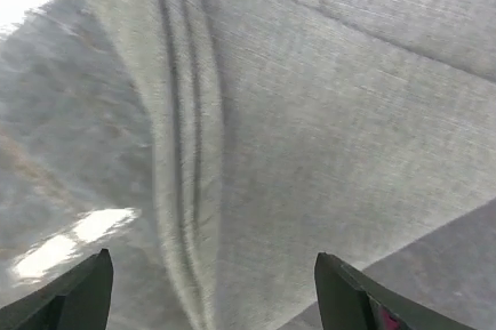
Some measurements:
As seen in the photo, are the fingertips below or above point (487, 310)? In the photo, the fingertips are above point (487, 310).
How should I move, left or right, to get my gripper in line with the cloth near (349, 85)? Hmm, right.
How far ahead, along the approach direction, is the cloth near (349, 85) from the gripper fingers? Something like 0.088 m.
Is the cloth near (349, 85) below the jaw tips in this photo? No.
